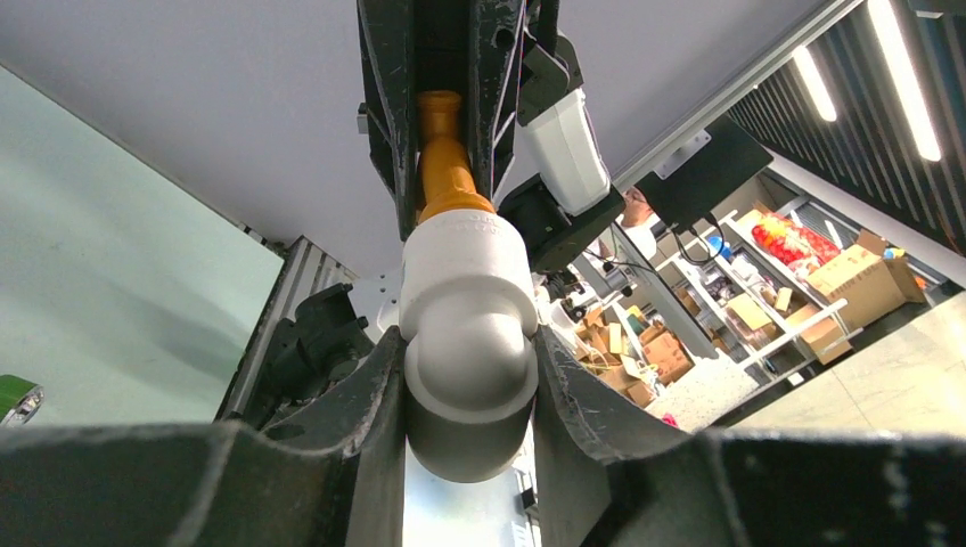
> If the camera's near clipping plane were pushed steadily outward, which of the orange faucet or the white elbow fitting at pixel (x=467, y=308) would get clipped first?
the white elbow fitting
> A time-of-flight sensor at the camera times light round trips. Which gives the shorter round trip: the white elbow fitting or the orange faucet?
the white elbow fitting
